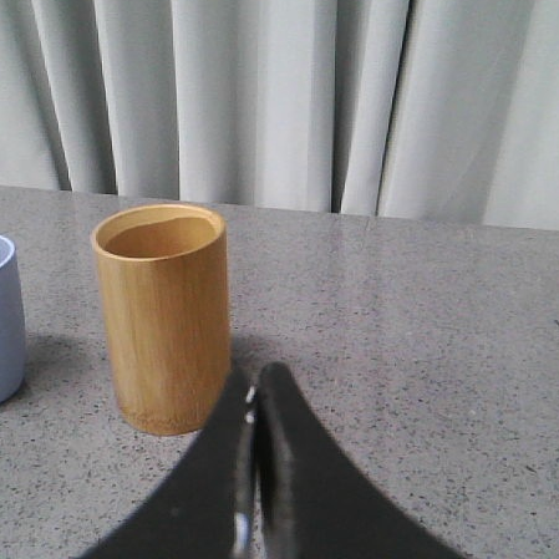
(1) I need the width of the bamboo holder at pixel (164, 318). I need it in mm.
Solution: About 76 mm, judging by the image.
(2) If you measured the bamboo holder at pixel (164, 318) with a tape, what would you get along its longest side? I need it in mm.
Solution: 149 mm or so.
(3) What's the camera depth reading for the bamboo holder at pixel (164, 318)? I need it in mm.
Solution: Looks like 350 mm.
